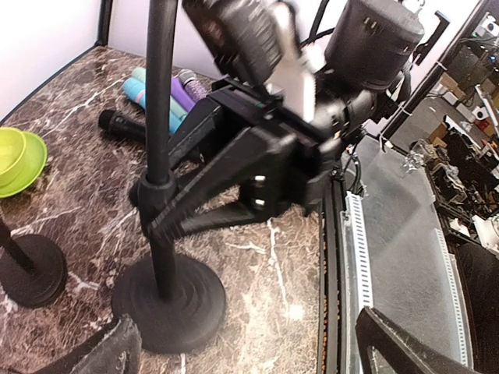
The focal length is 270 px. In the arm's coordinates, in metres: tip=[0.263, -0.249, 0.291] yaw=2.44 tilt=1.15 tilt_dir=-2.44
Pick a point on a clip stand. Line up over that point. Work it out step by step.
Clip stand: pixel (33, 268)
Spot straight below the gripper: (193, 353)
Error right in the picture ≈ -0.212 m
Error up in the picture ≈ 0.076 m
Picture right, in the arm's axes = (cos(yaw), sin(yaw)) = (cos(2.44), sin(2.44)) = (-0.764, 0.645)
Picture up, in the arm's axes = (-sin(yaw), cos(yaw)) = (-0.645, -0.764)
Move = error right × picture right + error up × picture up = -0.212 × (-0.764, 0.645) + 0.076 × (-0.645, -0.764) = (0.113, -0.195) m
New position = tip + move = (0.263, -0.249) + (0.113, -0.195) = (0.376, -0.444) m
Length of the move = √(0.113² + (-0.195)²) = 0.225 m
Already lined up (within 0.02 m)? 0.225 ≥ 0.02, so no
